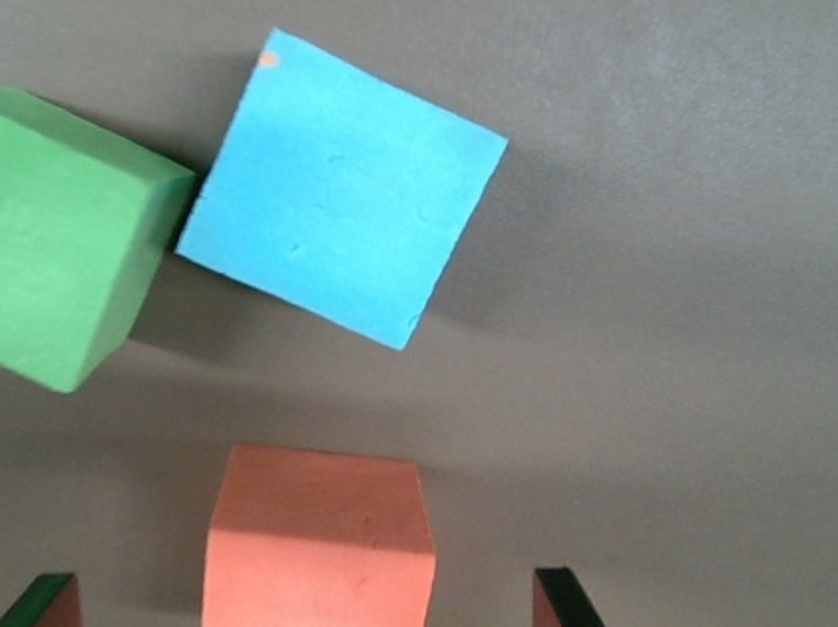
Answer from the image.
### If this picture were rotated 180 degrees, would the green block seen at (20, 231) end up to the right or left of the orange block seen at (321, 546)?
right

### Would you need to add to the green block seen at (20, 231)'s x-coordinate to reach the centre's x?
yes

